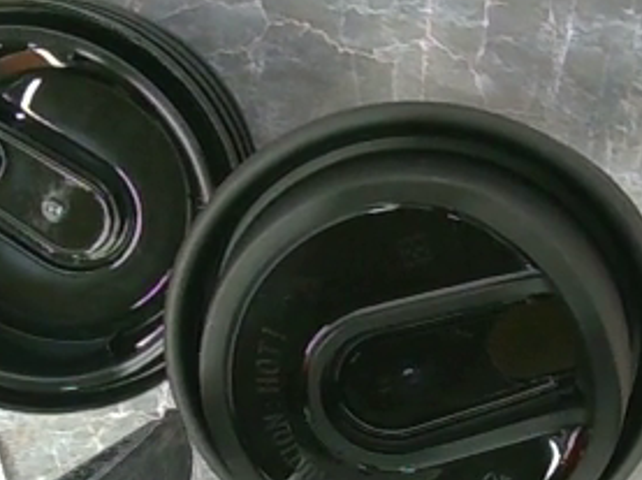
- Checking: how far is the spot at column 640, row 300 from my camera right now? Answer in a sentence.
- The camera is separated from the spot at column 640, row 300 by 5.6 inches.
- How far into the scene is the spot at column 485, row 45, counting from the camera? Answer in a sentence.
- In this image, the depth of the spot at column 485, row 45 is roughly 9.2 inches.
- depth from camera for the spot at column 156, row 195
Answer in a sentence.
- The distance between the lens and the spot at column 156, row 195 is 8.4 inches.
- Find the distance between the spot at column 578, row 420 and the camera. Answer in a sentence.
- Looking through the camera, the spot at column 578, row 420 is about 5.5 inches away.
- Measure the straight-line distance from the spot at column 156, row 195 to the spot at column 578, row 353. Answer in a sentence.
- The direct distance between the spot at column 156, row 195 and the spot at column 578, row 353 works out to 4.4 inches.
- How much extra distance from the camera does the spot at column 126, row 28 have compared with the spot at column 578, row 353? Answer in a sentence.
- The difference in camera distance, the spot at column 126, row 28 minus the spot at column 578, row 353, is 2.3 inches.
